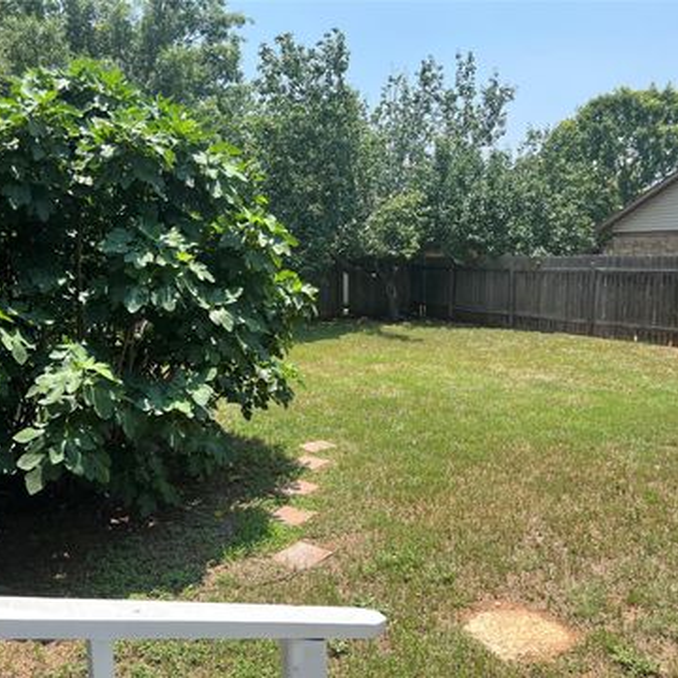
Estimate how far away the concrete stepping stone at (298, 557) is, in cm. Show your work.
Opposite edges: (272, 558), (332, 552)
True size ≈ 28.9 cm
Size in the image = √((332 - 272)² + (558 - 552)²) = 60 px
Focal length ≈ 670 px
Depth = focal length · true size / size in the image = 670 · 28.9 / 60 = 322.7 cm
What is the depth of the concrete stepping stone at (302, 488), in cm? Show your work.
Opposite edges: (284, 488), (318, 488)
True size ≈ 21.3 cm
Size in the image = 318 - 284 = 34 px
Depth = focal length · true size / size in the image = 670 · 21.3 / 34 = 419.7 cm
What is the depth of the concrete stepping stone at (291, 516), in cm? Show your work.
Opposite edges: (273, 512), (310, 520)
True size ≈ 20.7 cm
Size in the image = √((310 - 273)² + (520 - 512)²) = 38 px
Depth = focal length · true size / size in the image = 670 · 20.7 / 38 = 365.0 cm
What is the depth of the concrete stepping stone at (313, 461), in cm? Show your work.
Opposite edges: (297, 458), (326, 466)
True size ≈ 20.6 cm
Size in the image = √((326 - 297)² + (466 - 458)²) = 30 px
Depth = focal length · true size / size in the image = 670 · 20.6 / 30 = 460.1 cm
